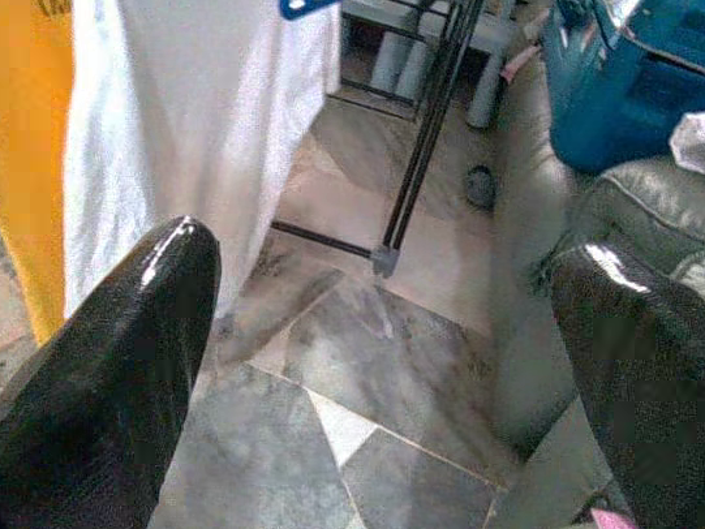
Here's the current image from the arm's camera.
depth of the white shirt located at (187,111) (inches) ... 20.9
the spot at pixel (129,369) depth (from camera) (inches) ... 2.6
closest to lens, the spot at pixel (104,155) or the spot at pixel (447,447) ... spot at pixel (104,155)
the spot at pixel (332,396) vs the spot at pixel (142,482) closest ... spot at pixel (142,482)
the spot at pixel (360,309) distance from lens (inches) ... 43.1
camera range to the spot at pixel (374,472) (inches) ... 34.3
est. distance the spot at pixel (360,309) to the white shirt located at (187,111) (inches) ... 25.4
